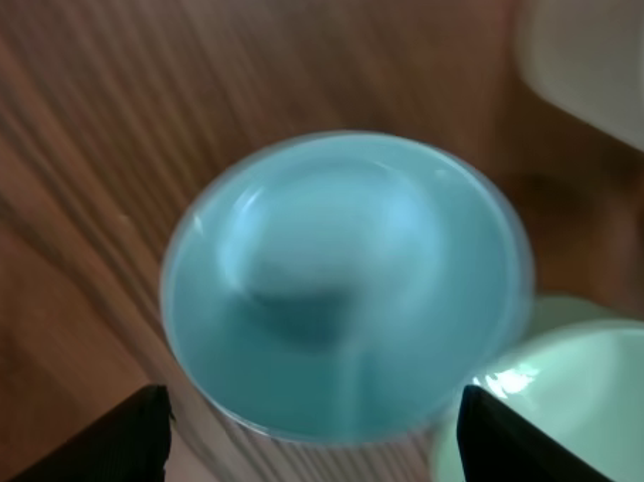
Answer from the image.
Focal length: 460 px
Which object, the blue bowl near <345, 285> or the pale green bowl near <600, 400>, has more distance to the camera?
pale green bowl
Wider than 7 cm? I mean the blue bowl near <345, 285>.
Yep.
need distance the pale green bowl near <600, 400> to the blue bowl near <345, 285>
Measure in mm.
151
